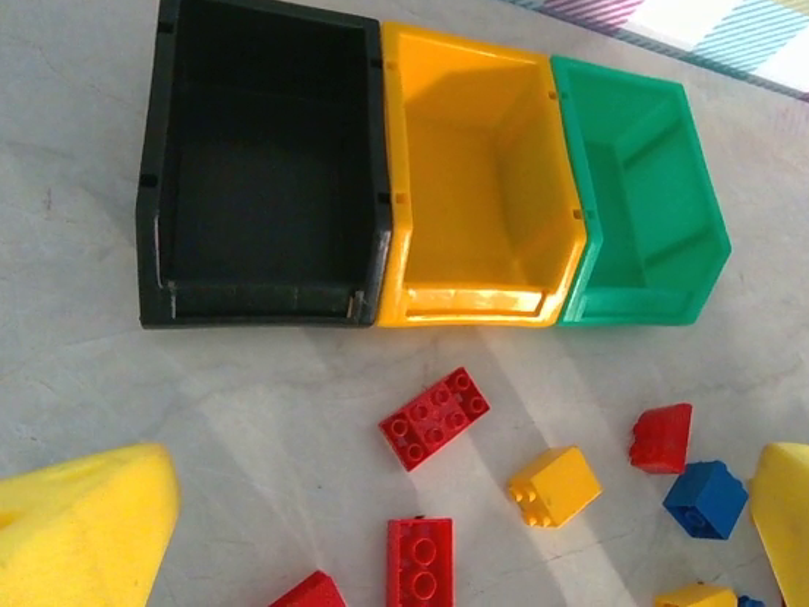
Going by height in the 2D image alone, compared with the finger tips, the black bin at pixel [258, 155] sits higher.
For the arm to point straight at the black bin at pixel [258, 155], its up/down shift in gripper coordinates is 3.1 centimetres down.
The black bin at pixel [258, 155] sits 32.4 centimetres from the gripper's fingertips.
